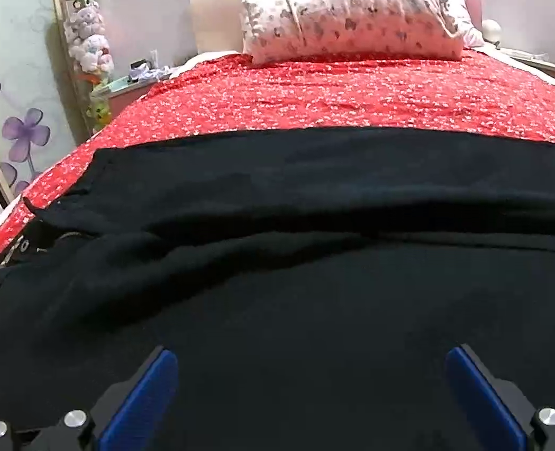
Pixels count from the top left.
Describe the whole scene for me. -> A large piece of black fabric is spread over a bed with a red and white patterned cover. A pale pink patterned pillow lies at the far end, and soft toys and a small cluttered surface are visible at the left. The blue-tipped fingers of a gripper reach in from the bottom corners.
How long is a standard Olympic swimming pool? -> A standard Olympic swimming pool is 50 metres long.
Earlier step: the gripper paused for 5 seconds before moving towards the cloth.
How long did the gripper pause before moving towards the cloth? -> 5 seconds
Give me the depth of the pillow near (352,25). -> 0.843 m
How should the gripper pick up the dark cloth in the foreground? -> Pinch a raised fold of the cloth gently and lift it slowly so it doesn't drag the covering underneath.
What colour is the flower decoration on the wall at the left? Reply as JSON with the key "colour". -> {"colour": "purple"}
